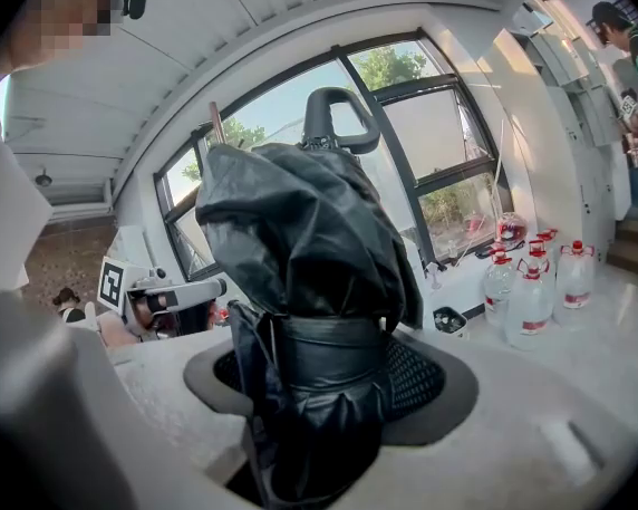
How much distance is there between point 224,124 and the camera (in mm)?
1398

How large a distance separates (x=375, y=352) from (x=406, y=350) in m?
0.02

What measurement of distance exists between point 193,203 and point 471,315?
2812 mm

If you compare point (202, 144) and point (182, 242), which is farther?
point (182, 242)

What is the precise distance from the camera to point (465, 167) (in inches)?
40.30

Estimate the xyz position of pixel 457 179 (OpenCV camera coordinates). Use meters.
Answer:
(1.170, -0.622, 1.075)

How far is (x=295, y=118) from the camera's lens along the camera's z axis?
1.25m

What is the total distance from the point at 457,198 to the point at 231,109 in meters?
2.44

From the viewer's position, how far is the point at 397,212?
3.868ft

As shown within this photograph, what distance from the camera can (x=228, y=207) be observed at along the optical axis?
0.07 m

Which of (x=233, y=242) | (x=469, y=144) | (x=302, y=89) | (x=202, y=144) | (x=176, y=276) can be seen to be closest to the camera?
(x=233, y=242)

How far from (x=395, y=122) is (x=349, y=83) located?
1.800ft

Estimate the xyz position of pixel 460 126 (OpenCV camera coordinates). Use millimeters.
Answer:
(1252, -1123, 961)

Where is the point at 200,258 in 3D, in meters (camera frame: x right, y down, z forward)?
(-1.512, 0.066, 1.931)

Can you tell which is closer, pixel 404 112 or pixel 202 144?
pixel 404 112

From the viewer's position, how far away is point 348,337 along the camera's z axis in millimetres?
78

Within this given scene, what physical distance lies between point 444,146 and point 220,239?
1.75 m

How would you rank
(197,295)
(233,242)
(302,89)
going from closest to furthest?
(233,242) < (197,295) < (302,89)

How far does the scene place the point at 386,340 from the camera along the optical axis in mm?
91

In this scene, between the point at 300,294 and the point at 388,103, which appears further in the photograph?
the point at 388,103

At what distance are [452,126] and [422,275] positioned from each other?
1.41 m

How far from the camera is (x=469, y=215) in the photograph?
4.079 ft

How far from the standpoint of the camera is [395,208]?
117.6 centimetres
